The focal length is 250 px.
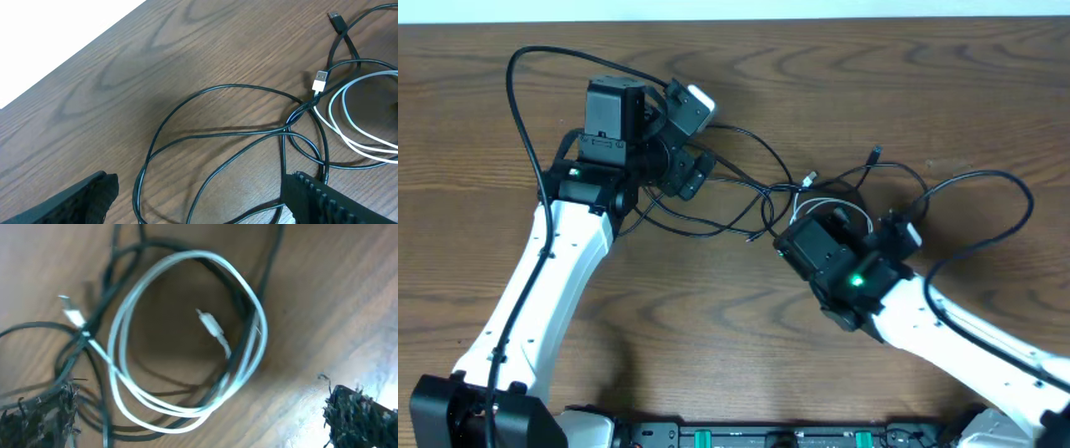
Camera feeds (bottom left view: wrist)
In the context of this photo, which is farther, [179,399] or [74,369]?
[74,369]

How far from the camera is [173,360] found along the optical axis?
8.19 inches

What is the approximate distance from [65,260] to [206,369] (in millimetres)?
193

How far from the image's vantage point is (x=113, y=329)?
9.20 inches

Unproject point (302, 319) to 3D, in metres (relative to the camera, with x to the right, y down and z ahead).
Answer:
(0.069, -0.011, 0.170)

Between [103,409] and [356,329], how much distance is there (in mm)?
215

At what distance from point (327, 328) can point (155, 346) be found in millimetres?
131

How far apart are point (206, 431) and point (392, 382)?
125 millimetres

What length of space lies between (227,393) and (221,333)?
0.045 m

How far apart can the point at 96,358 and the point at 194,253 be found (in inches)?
5.36

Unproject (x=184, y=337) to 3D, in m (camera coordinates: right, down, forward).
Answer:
(-0.012, 0.001, 0.205)

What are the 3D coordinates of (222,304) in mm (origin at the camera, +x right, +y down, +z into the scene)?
(18, -24, 192)

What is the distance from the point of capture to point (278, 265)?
176 mm

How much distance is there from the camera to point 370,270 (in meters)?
0.154

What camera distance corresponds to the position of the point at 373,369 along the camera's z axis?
0.154 meters

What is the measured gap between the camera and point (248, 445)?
7.22 inches

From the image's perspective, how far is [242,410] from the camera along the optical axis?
0.185 meters

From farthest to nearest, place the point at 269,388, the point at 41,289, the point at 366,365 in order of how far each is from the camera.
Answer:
the point at 41,289 → the point at 269,388 → the point at 366,365

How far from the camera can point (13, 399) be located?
29.2 centimetres

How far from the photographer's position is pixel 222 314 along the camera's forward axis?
192mm

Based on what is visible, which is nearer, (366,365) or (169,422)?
(366,365)

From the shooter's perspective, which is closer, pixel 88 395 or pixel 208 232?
pixel 208 232

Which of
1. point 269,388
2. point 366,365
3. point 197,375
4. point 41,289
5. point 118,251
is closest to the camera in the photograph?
point 366,365
